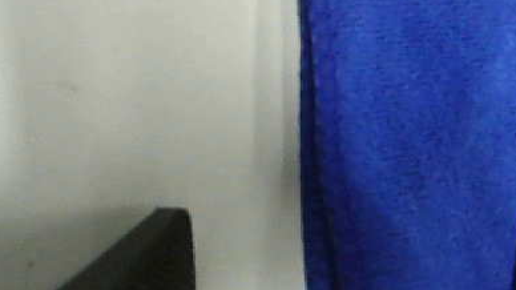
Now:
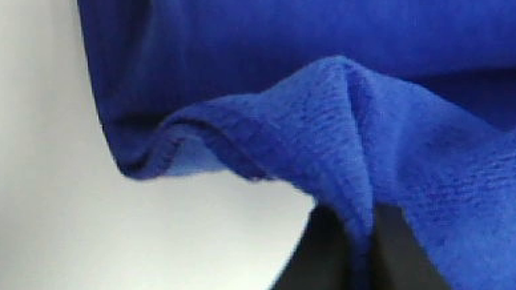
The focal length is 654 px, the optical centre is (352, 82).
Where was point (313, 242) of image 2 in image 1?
on the gripper
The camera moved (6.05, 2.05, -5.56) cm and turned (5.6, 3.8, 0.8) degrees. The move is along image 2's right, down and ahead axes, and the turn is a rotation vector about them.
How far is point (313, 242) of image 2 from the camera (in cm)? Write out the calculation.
Match in image 1: it moves with the camera, so can't triangulate
Estimated depth: about 10.1 cm
